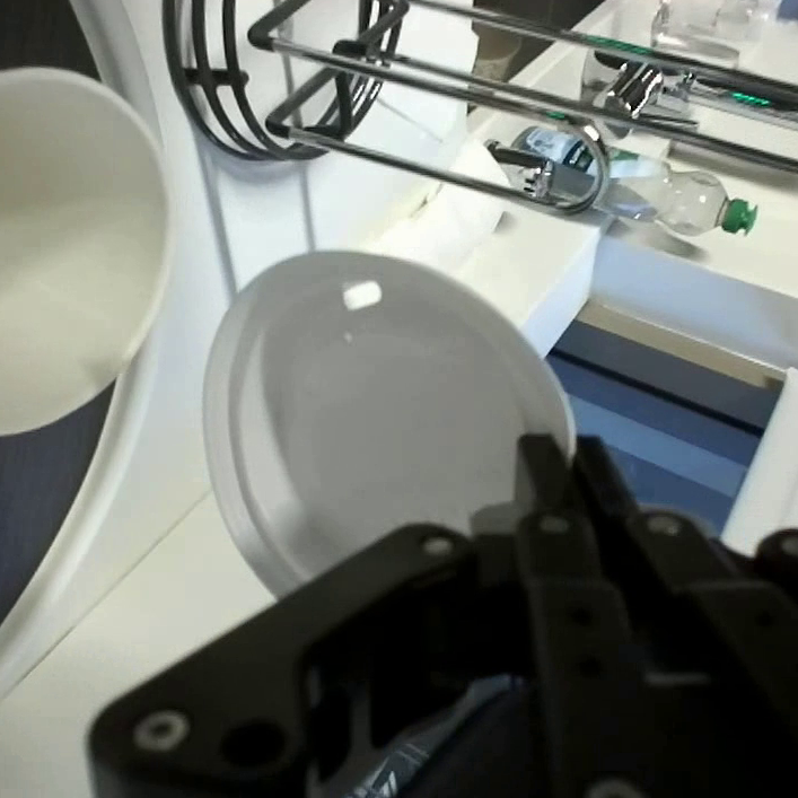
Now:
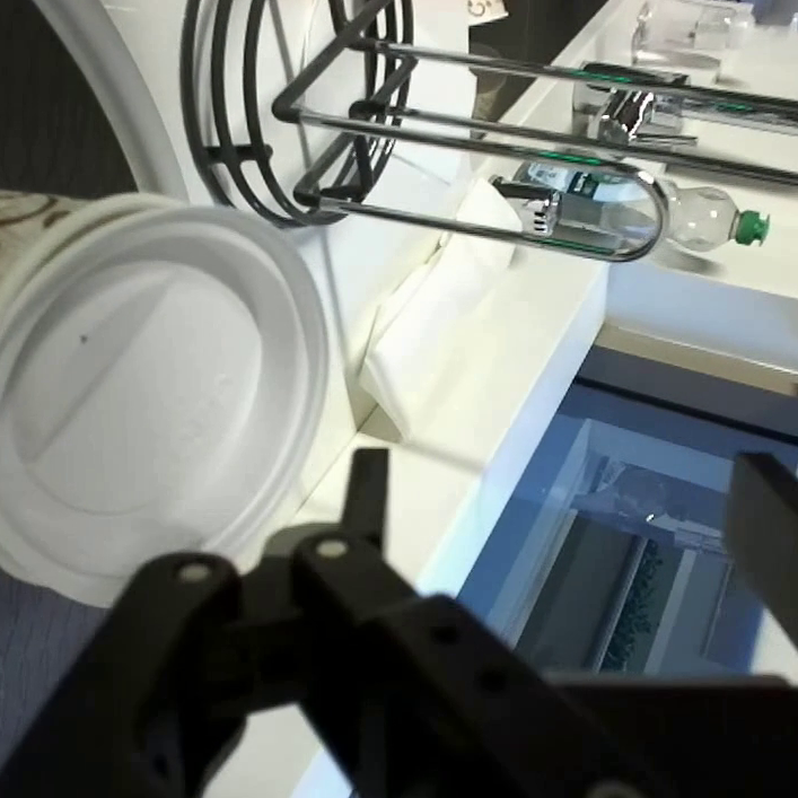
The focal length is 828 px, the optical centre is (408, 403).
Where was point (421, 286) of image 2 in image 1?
[402, 238]
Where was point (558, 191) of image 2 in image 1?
[552, 161]
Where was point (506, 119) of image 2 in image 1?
[510, 82]
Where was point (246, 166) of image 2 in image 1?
[222, 91]
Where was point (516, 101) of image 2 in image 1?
[524, 67]
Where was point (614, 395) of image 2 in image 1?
[598, 375]
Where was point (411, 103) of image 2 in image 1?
[401, 49]
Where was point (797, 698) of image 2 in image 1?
on the gripper
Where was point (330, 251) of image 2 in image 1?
[308, 190]
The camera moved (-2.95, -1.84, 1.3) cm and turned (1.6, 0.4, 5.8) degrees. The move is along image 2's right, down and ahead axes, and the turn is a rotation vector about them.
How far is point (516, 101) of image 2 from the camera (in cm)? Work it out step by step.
In image 1: (524, 67)
Lens distortion: small
Without the rotation = (524, 67) rotated by (-1.6, -0.4, -5.8) degrees = (484, 84)
Disparity in x = 484 − 516 = -32 px
Pixels from centre = 484 − 408 = 76 px
Depth = (focal length × move right − pixels from centre × move ahead) / disparity = (828 × (-2.95) − 76 × 1.3) / (-32) = (-2442.6 − 98.8) / (-32) = -2541.4 / (-32) = 79.4 cm
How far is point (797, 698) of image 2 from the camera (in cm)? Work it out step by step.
In image 1: it moves with the camera, so can't triangulate
Estimated depth ≈ 9.3 cm
